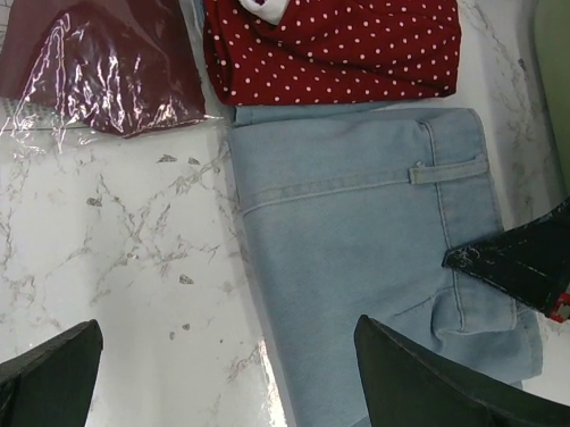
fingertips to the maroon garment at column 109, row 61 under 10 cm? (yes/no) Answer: No.
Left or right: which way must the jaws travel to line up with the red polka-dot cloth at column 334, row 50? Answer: Right.
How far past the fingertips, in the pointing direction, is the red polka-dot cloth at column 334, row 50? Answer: 0.248 m.
